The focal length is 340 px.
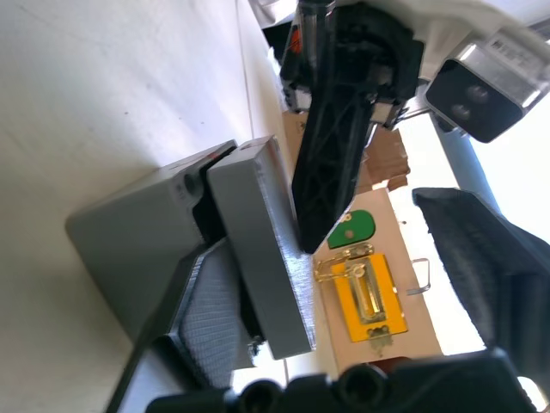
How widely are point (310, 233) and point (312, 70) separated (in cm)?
6.6

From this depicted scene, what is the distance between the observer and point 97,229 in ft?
0.300

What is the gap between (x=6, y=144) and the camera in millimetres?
80

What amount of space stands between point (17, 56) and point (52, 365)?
0.079 metres

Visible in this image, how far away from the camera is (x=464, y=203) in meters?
0.077

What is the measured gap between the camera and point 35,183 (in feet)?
0.277

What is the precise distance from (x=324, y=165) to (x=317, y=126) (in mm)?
16

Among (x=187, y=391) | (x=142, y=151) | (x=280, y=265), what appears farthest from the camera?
(x=142, y=151)

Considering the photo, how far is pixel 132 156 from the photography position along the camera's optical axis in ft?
0.416

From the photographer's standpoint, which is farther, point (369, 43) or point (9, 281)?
point (369, 43)

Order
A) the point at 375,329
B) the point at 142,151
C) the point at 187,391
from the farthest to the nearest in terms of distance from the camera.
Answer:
the point at 375,329, the point at 142,151, the point at 187,391

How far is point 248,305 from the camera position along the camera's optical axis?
0.337 ft

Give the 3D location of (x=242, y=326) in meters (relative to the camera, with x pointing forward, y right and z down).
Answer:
(0.103, -0.010, 0.038)

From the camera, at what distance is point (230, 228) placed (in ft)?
0.312

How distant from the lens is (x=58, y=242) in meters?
0.087

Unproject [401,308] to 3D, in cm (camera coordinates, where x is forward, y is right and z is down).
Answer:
(38.5, 14.5, 12.0)

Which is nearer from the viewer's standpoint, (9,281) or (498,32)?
(9,281)

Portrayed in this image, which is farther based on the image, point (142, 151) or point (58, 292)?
point (142, 151)

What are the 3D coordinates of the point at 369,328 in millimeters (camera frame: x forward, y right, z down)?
(380, 106, 141)

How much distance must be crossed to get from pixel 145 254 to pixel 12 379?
38 mm

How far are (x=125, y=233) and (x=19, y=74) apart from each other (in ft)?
0.163

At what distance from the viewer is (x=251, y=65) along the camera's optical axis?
40.0 centimetres
